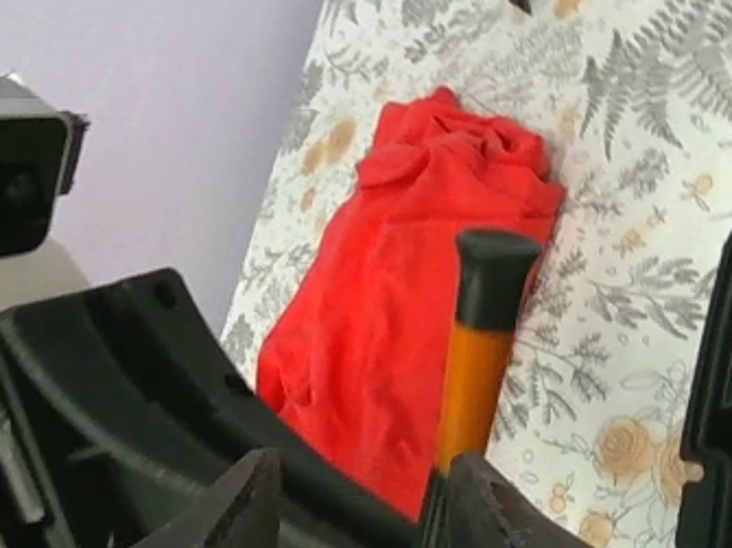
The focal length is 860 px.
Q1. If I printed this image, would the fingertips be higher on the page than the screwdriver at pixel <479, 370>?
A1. no

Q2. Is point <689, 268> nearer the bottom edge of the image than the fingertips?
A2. no

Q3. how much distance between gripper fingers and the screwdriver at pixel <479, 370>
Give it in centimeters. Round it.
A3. 3 cm

